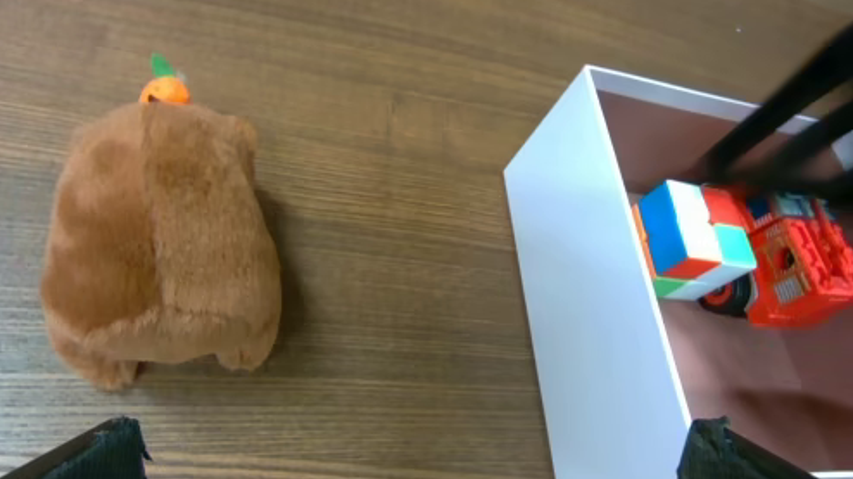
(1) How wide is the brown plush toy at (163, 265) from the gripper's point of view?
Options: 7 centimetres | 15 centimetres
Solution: 7 centimetres
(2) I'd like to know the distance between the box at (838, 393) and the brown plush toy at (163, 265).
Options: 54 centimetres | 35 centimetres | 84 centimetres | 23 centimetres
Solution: 35 centimetres
